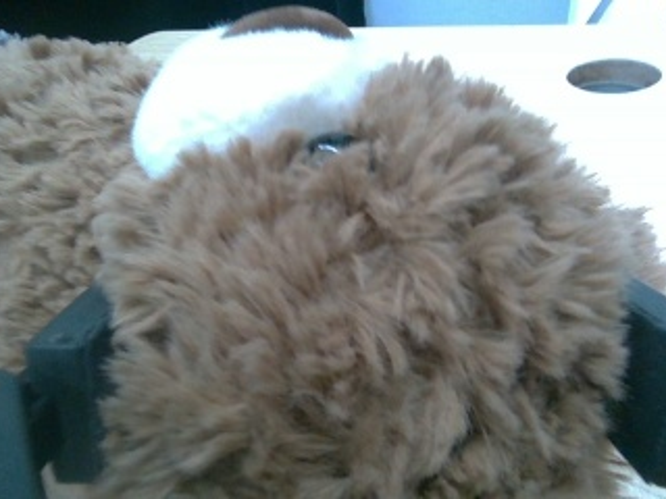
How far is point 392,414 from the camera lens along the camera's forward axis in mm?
65

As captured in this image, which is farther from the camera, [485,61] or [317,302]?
[485,61]

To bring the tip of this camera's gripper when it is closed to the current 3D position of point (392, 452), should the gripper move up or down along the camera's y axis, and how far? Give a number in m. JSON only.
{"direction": "down", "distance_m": 0.022}

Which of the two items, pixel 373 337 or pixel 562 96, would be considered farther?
pixel 562 96

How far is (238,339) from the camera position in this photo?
6.5cm

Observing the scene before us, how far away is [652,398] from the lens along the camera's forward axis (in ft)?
0.223

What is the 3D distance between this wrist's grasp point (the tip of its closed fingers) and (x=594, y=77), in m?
0.267

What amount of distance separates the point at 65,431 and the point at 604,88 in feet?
1.063

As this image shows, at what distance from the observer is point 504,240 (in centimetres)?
6.8

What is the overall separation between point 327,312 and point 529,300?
30 mm

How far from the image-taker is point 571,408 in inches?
2.78

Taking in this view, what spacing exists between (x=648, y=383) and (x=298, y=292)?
0.177 ft

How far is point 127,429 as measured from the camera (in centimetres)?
6.4

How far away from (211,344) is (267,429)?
1.4 cm

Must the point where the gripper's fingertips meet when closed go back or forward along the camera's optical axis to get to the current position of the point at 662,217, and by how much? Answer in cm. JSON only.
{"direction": "forward", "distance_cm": 8.2}

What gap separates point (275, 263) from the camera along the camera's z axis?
70 mm

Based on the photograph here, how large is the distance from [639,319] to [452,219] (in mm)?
33

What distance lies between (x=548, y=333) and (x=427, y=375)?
0.063ft

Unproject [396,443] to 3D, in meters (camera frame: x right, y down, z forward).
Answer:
(0.009, 0.028, 0.064)

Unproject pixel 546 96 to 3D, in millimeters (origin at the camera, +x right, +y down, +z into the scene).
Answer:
(132, -95, 285)

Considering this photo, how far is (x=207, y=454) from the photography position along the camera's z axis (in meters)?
0.062

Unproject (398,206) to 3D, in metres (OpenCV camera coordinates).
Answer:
(0.010, -0.006, 0.069)

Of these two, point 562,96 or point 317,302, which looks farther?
point 562,96

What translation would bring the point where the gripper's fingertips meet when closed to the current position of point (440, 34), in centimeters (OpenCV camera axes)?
(8.9, -19.4, 28.3)

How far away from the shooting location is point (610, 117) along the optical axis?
256 millimetres
